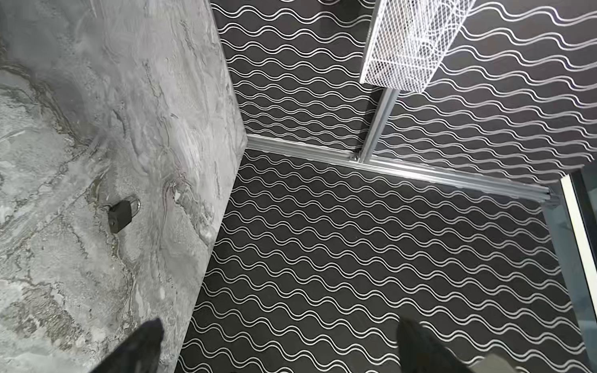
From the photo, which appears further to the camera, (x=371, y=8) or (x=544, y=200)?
(x=544, y=200)

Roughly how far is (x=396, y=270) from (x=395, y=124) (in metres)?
0.367

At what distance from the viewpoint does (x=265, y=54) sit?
0.610 metres

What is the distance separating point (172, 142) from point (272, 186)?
1.499ft

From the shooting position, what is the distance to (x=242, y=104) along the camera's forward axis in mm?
777

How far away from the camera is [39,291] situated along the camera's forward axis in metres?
0.272

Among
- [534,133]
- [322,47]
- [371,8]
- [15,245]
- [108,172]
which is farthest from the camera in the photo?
[534,133]

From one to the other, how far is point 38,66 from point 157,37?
6.84 inches

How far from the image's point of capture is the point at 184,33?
1.355ft

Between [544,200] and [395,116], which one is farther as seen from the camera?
[544,200]

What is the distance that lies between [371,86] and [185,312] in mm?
673

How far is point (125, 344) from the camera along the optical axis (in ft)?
0.269

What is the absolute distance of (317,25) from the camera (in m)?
0.528

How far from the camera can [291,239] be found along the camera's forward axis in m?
0.811

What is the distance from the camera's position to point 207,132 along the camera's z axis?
0.581 m

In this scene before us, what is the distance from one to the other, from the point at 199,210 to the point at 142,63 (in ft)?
1.147

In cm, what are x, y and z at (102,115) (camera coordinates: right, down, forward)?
(-23.0, -7.8, 29.4)

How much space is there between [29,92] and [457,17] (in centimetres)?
48.7

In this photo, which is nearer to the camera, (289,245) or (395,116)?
(395,116)

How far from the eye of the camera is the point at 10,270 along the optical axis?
0.239 metres

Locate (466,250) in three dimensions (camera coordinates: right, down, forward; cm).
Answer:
(45.4, 15.6, 78.9)

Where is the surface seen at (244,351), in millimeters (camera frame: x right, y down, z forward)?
(-137, 372, 702)

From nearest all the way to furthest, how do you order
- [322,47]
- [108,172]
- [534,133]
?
[108,172], [322,47], [534,133]
